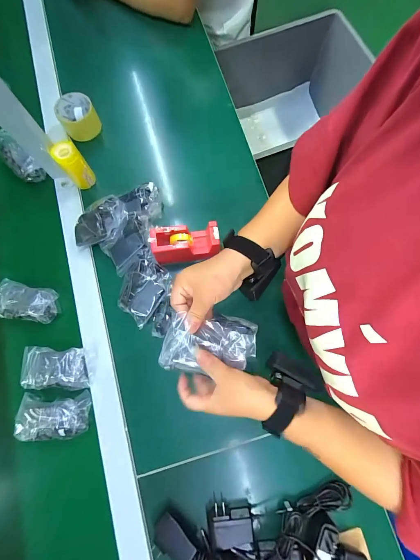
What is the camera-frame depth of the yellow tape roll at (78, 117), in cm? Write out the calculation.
Opposite edges: (66, 93), (89, 141)
Physical size parallel to the image plane: about 12.2 cm
Size in pixels = sqrt((89 - 66)^2 + (141 - 93)^2) = 53 px
Focal length: about 260 px
Depth = focal length * physical size / size in pixels = 260 * 12.2 / 53 = 59.8 cm
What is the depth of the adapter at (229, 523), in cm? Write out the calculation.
Opposite edges: (224, 501), (224, 550)
Physical size parallel to the image plane: about 8.2 cm
Size in pixels = 550 - 501 = 49 px
Depth = focal length * physical size / size in pixels = 260 * 8.2 / 49 = 43.5 cm
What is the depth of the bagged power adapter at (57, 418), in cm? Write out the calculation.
Opposite edges: (15, 417), (89, 415)
Physical size parallel to the image plane: about 13.6 cm
Size in pixels = sqrt((89 - 15)^2 + (417 - 415)^2) = 74 px
Depth = focal length * physical size / size in pixels = 260 * 13.6 / 74 = 47.8 cm
